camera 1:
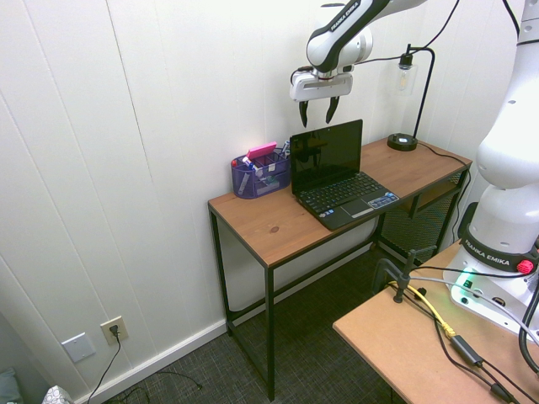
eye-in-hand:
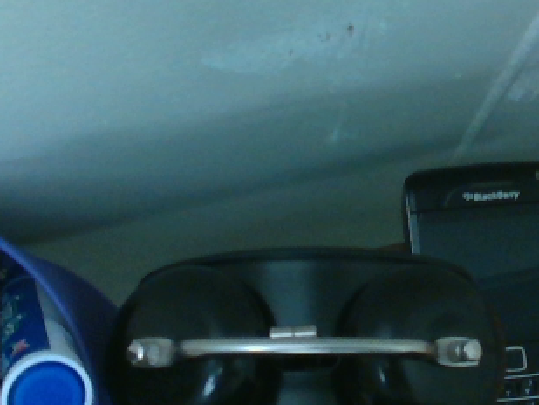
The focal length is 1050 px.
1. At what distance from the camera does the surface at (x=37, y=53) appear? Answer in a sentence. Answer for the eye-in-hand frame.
It's 8.4 inches away.
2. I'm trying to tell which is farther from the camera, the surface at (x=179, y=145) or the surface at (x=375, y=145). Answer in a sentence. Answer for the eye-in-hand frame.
The surface at (x=375, y=145) is further away.
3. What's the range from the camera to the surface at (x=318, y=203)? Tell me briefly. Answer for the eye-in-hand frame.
Maybe 16.1 inches.
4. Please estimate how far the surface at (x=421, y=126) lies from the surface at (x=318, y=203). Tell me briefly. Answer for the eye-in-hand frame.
Just about 3.2 inches.
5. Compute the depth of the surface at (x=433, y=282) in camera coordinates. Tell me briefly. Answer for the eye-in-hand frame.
About 9.9 inches from the camera.
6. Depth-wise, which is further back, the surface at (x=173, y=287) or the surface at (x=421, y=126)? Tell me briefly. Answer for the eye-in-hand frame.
Looks like the surface at (x=421, y=126).
